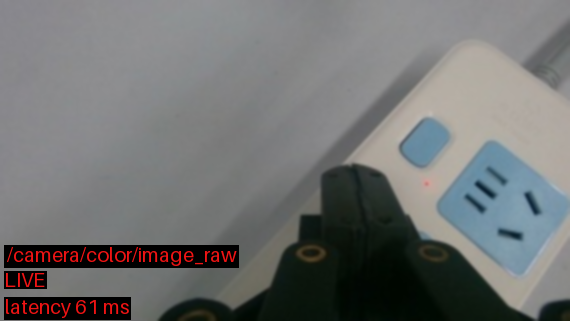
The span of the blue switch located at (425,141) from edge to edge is 12 millimeters.
